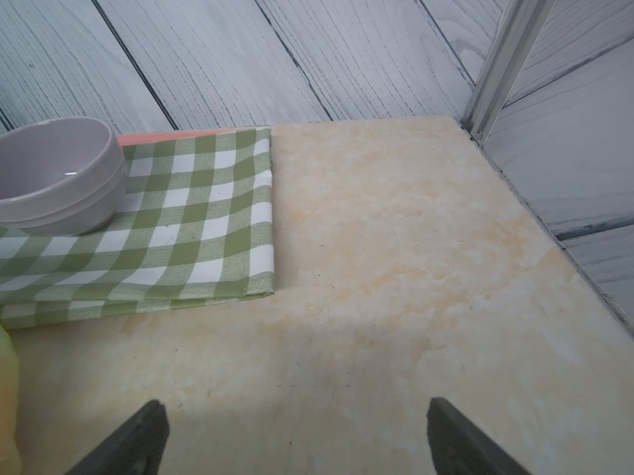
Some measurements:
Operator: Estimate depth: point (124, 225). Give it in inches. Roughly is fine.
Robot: Maybe 9 in.
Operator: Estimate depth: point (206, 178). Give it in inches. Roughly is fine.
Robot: Maybe 11 in.
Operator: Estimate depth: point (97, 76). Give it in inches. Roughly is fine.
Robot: Maybe 13 in.
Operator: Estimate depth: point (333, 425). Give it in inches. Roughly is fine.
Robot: Maybe 6 in.
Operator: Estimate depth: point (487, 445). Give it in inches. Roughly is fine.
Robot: Maybe 3 in.
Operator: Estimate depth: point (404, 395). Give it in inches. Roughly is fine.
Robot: Maybe 6 in.
